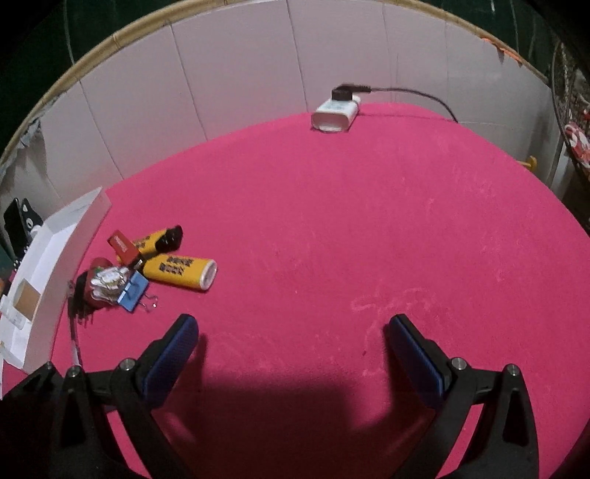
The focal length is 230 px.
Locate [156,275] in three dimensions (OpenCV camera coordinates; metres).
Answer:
(-0.109, 0.021, 0.157)

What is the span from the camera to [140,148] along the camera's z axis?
324mm

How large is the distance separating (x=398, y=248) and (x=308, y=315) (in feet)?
0.26

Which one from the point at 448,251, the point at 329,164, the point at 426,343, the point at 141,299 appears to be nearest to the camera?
the point at 426,343

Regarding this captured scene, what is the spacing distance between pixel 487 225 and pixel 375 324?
138mm

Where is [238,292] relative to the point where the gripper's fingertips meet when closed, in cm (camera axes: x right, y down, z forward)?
(-3.8, -0.7, 1.9)

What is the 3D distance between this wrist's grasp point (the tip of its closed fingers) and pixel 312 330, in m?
0.01

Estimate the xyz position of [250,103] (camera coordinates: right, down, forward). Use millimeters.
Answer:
(-74, -255, 335)

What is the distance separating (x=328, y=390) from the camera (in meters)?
0.10

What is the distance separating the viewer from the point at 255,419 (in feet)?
0.31

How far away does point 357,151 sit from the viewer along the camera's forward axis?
24.1 cm

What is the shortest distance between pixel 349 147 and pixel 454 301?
0.693 feet

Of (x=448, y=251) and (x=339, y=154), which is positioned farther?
(x=339, y=154)

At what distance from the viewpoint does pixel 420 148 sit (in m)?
0.23

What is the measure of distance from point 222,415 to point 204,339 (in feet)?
0.17

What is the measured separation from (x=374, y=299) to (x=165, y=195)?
26.8cm

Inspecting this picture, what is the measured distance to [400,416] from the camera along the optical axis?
81 millimetres

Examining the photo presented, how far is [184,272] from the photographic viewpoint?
150 mm

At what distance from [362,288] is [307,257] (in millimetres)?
44

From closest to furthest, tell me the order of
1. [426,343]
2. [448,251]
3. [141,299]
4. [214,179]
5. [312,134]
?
[426,343]
[448,251]
[141,299]
[214,179]
[312,134]

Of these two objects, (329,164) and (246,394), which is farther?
(329,164)

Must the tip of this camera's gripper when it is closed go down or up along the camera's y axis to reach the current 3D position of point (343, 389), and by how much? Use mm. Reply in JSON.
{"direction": "down", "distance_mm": 35}

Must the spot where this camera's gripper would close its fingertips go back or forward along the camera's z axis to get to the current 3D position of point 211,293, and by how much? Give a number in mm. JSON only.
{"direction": "forward", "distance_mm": 21}

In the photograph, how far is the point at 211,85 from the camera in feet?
0.96

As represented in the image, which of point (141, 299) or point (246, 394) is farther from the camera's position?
point (141, 299)

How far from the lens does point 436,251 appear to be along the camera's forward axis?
138 mm

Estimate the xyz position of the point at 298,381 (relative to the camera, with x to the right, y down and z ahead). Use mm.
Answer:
(3, 70, 105)
